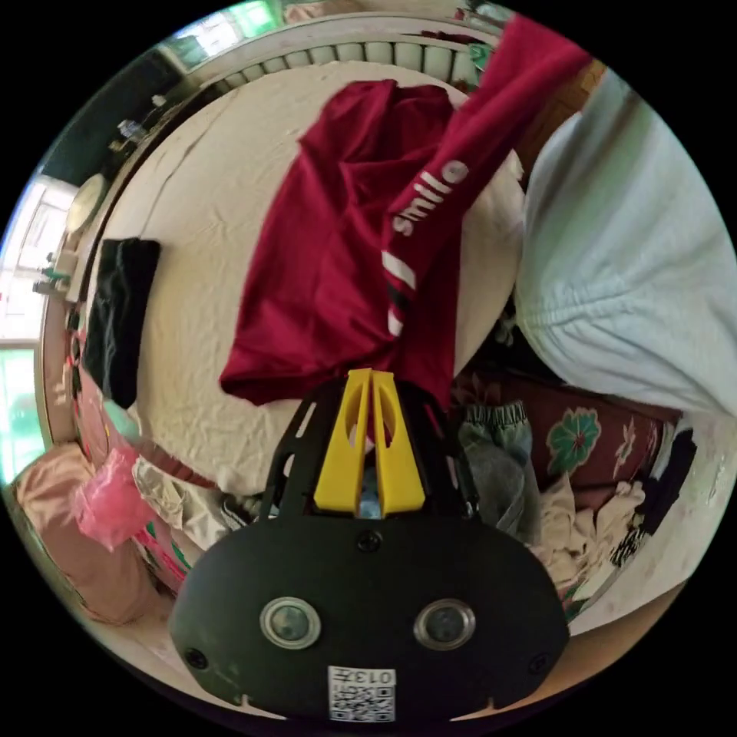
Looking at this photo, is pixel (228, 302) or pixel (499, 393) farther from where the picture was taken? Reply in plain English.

Pixel (499, 393) is farther.

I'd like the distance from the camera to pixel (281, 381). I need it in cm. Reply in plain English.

23.8 cm or so.

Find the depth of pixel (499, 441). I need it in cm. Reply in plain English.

Depth: 28.1 cm.

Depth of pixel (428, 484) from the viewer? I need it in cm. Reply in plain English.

Maybe 6.6 cm.

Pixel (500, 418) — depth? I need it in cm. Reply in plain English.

Pixel (500, 418) sits about 28.2 cm away.

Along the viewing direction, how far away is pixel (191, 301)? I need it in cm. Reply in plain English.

Maybe 25.4 cm.

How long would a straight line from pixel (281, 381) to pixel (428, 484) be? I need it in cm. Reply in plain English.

My estimate is 21.4 cm.

